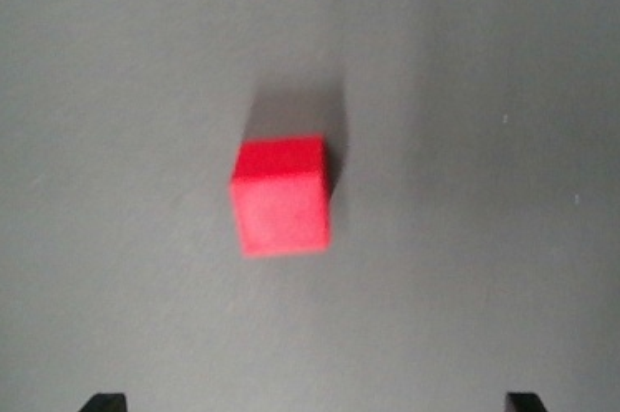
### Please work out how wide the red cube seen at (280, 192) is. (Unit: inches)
about 1.4 in

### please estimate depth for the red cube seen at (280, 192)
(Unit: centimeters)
about 24.6 cm

